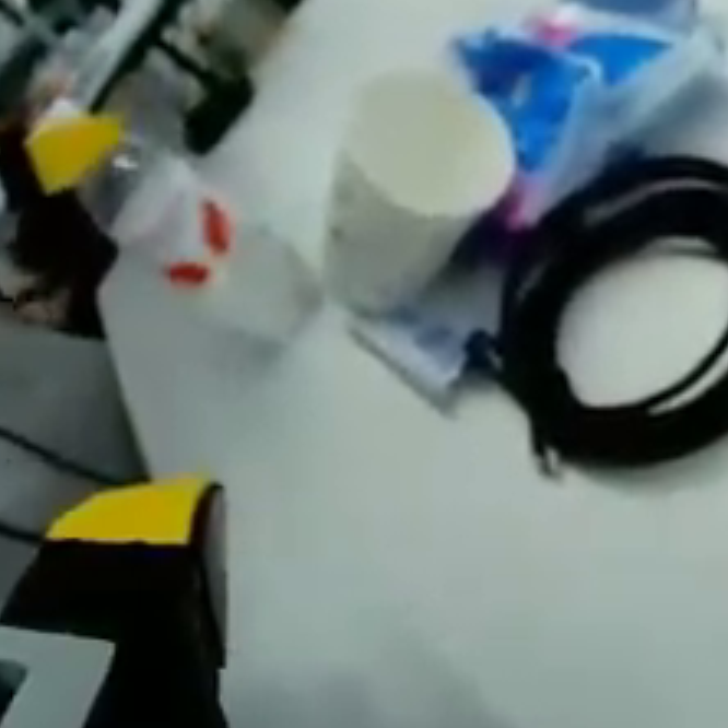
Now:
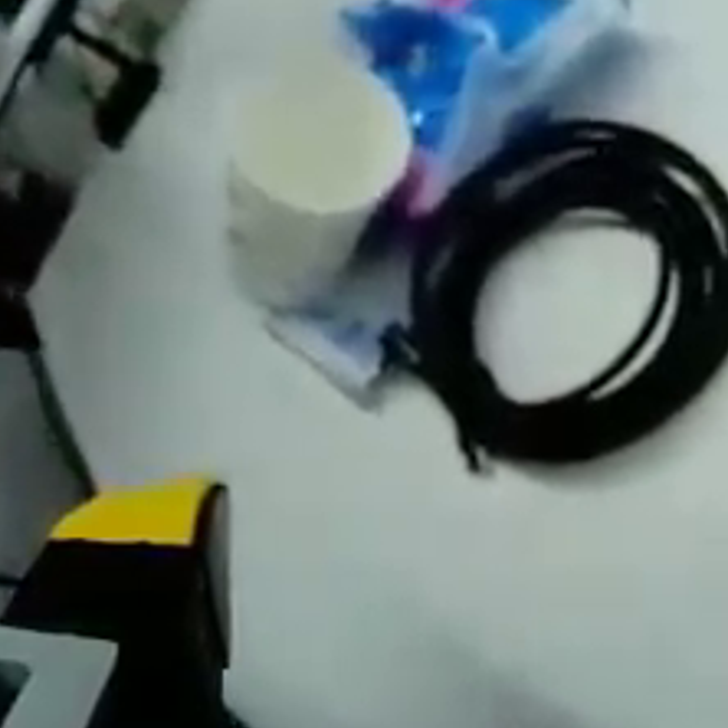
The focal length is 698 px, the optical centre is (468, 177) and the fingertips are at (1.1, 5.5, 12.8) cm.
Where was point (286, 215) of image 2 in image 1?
[394, 215]
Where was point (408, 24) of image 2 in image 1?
[513, 56]
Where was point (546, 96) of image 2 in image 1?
[640, 133]
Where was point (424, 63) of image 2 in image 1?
[527, 94]
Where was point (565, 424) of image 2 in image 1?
[635, 431]
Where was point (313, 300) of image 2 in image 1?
[402, 304]
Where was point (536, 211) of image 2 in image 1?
[624, 238]
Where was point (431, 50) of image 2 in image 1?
[534, 82]
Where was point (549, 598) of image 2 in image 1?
[604, 596]
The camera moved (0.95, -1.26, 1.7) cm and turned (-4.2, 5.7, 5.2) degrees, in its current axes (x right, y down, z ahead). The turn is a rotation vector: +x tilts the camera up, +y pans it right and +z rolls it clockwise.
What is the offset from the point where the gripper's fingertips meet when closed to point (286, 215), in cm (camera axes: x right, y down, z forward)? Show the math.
Match in image 1: (394, 215)
Lens distortion: small
Corrected for the turn = (394, 215) rotated by (4.2, -5.7, -5.2) degrees = (325, 174)
Disparity in y = 174 - 215 = -41 px
Pixels from centre = 174 - 177 = -3 px
Depth = (focal length × move down - pixels from centre × move ahead) / disparity = (698 × (-1.26) - (-3) × 1.7) / (-41) = (-879.48 - (-5.1)) / (-41) = -874.38 / (-41) = 21.3 cm
Right of the camera ≈ -5.7 cm
Down from the camera ≈ 1.2 cm
From the fingertips = (right, down, depth) - fingertips = (-5.7, 1.2, 21.3) - (1.1, 5.5, 12.8) = (-6.8, -4.3, 8.5) cm
Between the fingers? no
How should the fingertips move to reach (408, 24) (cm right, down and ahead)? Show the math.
Match in image 1: (513, 56)
Lens distortion: too large to triangulate
Estimated depth ≈ 29.2 cm
Right of the camera = (x - centre x) × depth / focal length = (408 - 468) × 29.2 / 698 = -2.5 cm
Down from the camera = (y - centre y) × depth / focal length = (24 - 177) × 29.2 / 698 = -6.4 cm
From the fingertips = (right, down, depth) - fingertips = (-2.5, -6.4, 29.2) - (1.1, 5.5, 12.8) = (-3.6, -11.9, 16.4) cm
Between the fingers? no
